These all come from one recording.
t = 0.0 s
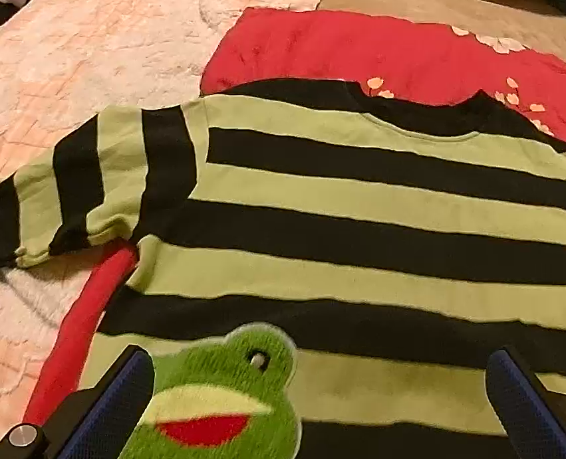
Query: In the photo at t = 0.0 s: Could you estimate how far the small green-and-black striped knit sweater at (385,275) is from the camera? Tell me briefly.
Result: 0.28 m, roughly.
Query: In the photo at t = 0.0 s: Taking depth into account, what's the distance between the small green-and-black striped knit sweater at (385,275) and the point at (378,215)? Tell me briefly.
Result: I'd say 0.05 m.
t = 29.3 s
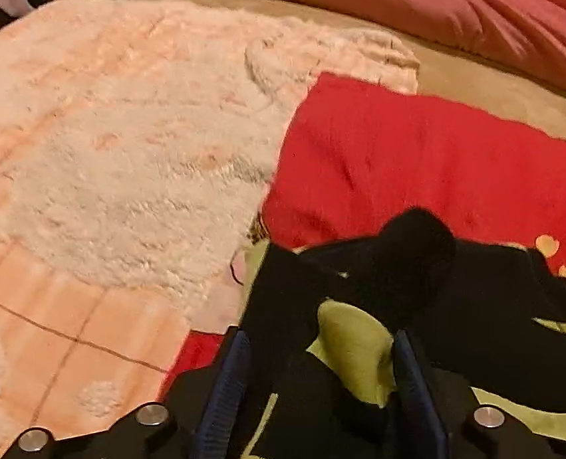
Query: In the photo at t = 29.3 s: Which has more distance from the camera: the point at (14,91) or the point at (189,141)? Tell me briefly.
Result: The point at (14,91) is the more distant one.
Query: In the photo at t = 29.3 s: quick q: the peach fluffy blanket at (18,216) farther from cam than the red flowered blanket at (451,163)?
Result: No.
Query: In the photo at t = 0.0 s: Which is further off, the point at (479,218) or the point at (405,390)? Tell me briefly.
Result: The more distant is the point at (479,218).
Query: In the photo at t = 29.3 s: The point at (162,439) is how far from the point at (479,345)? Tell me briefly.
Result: I'd say 0.12 m.
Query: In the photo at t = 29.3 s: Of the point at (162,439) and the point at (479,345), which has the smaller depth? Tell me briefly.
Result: The point at (162,439), I think.
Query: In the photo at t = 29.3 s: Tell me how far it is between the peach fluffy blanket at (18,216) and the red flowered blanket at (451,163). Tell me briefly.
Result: approx 0.29 m
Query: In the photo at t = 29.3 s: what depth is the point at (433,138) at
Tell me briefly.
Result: About 0.28 m.
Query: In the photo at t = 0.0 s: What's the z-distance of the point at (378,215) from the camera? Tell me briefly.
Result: Roughly 0.31 m from the viewpoint.
